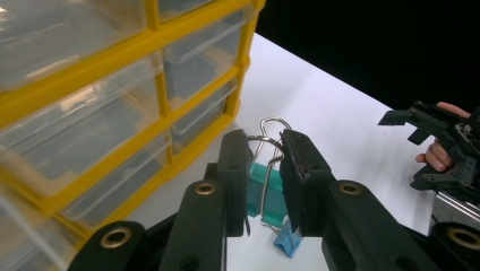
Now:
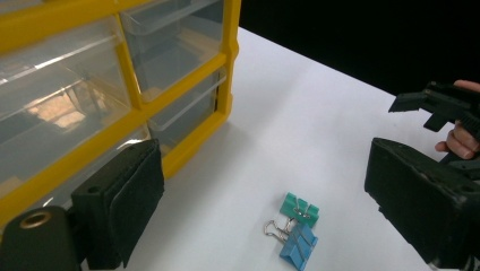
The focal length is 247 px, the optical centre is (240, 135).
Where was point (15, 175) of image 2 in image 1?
[74, 171]
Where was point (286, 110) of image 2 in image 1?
[288, 114]
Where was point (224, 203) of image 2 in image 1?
hidden
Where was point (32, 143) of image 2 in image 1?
[88, 147]
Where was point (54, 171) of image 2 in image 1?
[100, 167]
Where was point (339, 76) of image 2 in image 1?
[338, 83]
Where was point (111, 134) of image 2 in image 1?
[143, 138]
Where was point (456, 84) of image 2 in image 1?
[439, 105]
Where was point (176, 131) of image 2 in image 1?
[190, 132]
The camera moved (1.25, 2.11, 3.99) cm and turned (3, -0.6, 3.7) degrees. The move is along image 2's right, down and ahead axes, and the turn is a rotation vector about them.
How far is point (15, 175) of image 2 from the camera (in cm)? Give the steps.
Match in image 1: (74, 171)
Lens distortion: small
With the camera's turn undone = (74, 171) rotated by (-3, 0.6, -3.7) degrees = (79, 195)
Shift in x = 79 - 15 = 64 px
Pixels from centre = 79 - 240 = -161 px
Depth = (focal length · move right - pixels from centre · move ahead) / shift = (247 · 1.25 - (-161) · 3.99) / 64 = (308.75 - (-642.39)) / 64 = 951.14 / 64 = 14.9 cm
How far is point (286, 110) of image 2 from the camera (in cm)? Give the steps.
Match in image 1: (288, 114)
Lens distortion: small
With the camera's turn undone = (288, 114) rotated by (-3, 0.6, -3.7) degrees = (289, 124)
Shift in y = 124 - 110 = 14 px
Pixels from centre = 124 - 135 = -11 px
Depth = (focal length · move down - pixels from centre · move ahead) / shift = (247 · 2.11 - (-11) · 3.99) / 14 = (521.17 - (-43.89)) / 14 = 565.06 / 14 = 40.4 cm
